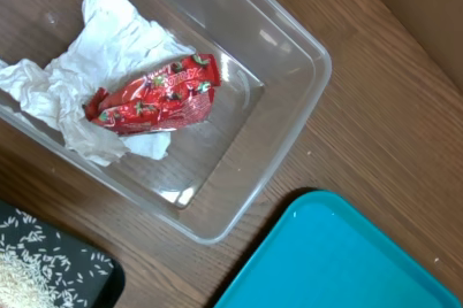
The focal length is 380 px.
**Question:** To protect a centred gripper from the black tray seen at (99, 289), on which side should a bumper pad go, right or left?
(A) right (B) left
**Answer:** (B) left

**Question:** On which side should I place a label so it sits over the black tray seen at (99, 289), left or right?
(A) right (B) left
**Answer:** (B) left

